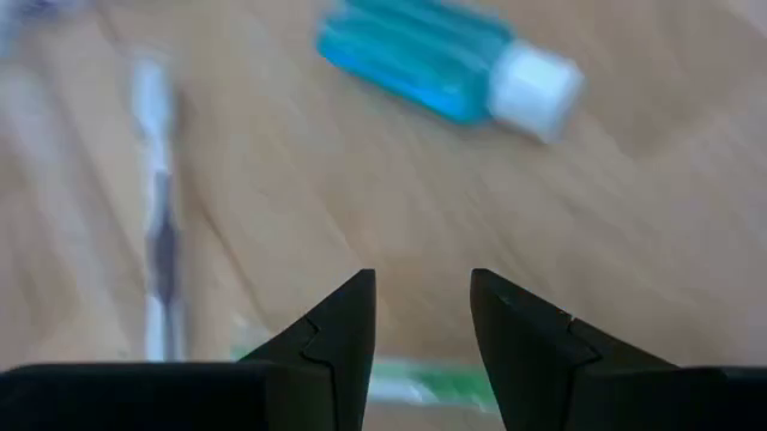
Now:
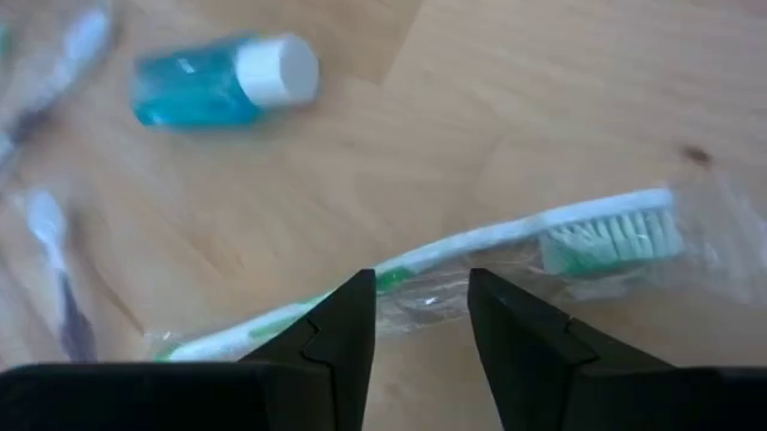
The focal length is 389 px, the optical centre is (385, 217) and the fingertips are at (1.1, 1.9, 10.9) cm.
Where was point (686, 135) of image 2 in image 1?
out of view
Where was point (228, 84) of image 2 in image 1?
[472, 76]
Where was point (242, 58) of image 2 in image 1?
[520, 63]
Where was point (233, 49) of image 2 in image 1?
[496, 43]
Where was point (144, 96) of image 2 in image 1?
[341, 31]
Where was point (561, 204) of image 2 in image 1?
out of view
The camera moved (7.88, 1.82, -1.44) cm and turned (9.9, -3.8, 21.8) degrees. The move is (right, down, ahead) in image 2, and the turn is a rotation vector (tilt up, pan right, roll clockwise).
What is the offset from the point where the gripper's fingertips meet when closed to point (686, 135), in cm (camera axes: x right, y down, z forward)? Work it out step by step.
In image 1: out of view, so can't triangulate
Depth ≈ 9.1 cm
Right of the camera = (x − centre x) × depth ÷ focal length = (686 − 385) × 9.1 ÷ 389 = 7.0 cm
Down from the camera = (y − centre y) × depth ÷ focal length = (135 − 217) × 9.1 ÷ 389 = -1.9 cm
Offset = (right, down, depth) − fingertips = (7.0, -1.9, 9.1) − (1.1, 1.9, 10.9) = (5.9, -3.8, -1.8) cm
Would closing now pinch that exact spot? no
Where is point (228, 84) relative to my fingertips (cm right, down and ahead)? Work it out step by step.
In image 1: (472, 76)
Lens distortion: small
Without the rotation = (472, 76) rotated by (-9.9, 3.8, -21.8) degrees = (449, 120)
Parallax in x = 449 − 228 = 221 px
Pixels from centre = 449 − 385 = 64 px
Depth = (focal length × move right − pixels from centre × move ahead) ÷ parallax = (389 × 7.88 − 64 × (-1.44)) ÷ 221 = (3065.32 − (-92.16)) ÷ 221 = 3157.48 ÷ 221 = 14.3 cm
Right of the camera = (x − centre x) × depth ÷ focal length = (228 − 385) × 14.3 ÷ 389 = -5.8 cm
Down from the camera = (y − centre y) × depth ÷ focal length = (84 − 217) × 14.3 ÷ 389 = -4.9 cm
Offset = (right, down, depth) − fingertips = (-5.8, -4.9, 14.3) − (1.1, 1.9, 10.9) = (-6.9, -6.8, 3.4) cm
Would closing now pinch that exact spot? no
